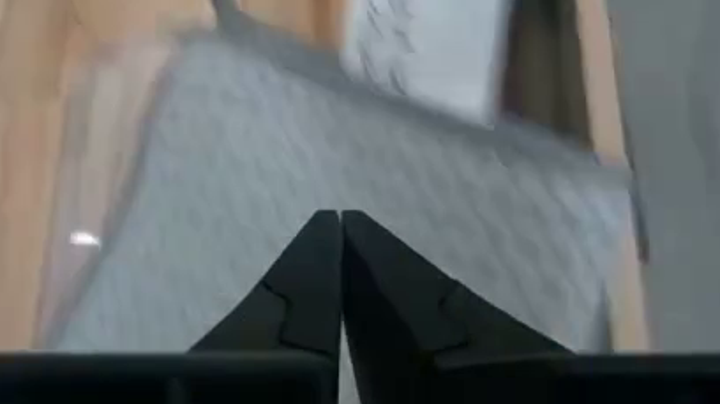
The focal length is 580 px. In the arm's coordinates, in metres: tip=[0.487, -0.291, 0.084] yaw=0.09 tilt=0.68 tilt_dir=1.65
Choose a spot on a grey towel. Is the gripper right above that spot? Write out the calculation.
Grey towel: at (440, 219)
Going straight down, the gripper lands at: (322, 268)
Offset right in the picture ≈ 0.023 m
Offset up in the picture ≈ 0.005 m
Picture right, in the arm's axes = (cos(yaw), sin(yaw)) = (cos(0.09), sin(0.09)) = (0.996, 0.090)
Picture up, in the arm's axes = (-sin(yaw), cos(yaw)) = (-0.090, 0.996)
Move = offset right * picture right + offset up * picture up = 0.023 * (0.996, 0.090) + 0.005 * (-0.090, 0.996) = (0.022, 0.007) m
New position = tip + move = (0.487, -0.291) + (0.022, 0.007) = (0.509, -0.284) m
Distance to move = sqrt(0.022^2 + 0.007^2) = 0.023 m
Lined up (within 0.02 m)? 0.023 >= 0.02, so no
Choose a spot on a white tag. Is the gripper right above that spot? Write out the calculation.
White tag: at (426, 22)
Going straight down, the gripper lands at: (322, 268)
Offset right in the picture ≈ 0.019 m
Offset up in the picture ≈ 0.047 m
Picture right, in the arm's axes = (cos(yaw), sin(yaw)) = (cos(0.09), sin(0.09)) = (0.996, 0.090)
Picture up, in the arm's axes = (-sin(yaw), cos(yaw)) = (-0.090, 0.996)
Move = offset right * picture right + offset up * picture up = 0.019 * (0.996, 0.090) + 0.047 * (-0.090, 0.996) = (0.015, 0.049) m
New position = tip + move = (0.487, -0.291) + (0.015, 0.049) = (0.502, -0.242) m
Distance to move = sqrt(0.015^2 + 0.049^2) = 0.051 m
Lined up (within 0.02 m)? 0.051 >= 0.02, so no
